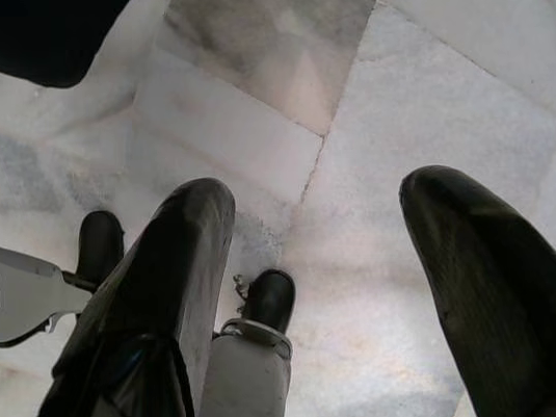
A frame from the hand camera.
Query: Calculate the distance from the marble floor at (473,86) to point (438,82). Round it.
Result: 5 centimetres
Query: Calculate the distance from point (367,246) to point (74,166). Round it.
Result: 47 centimetres
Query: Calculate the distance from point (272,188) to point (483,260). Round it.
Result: 58 centimetres
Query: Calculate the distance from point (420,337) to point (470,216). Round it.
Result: 63 centimetres
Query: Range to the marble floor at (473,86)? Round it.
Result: 64 centimetres
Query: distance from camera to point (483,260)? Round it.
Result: 7 centimetres
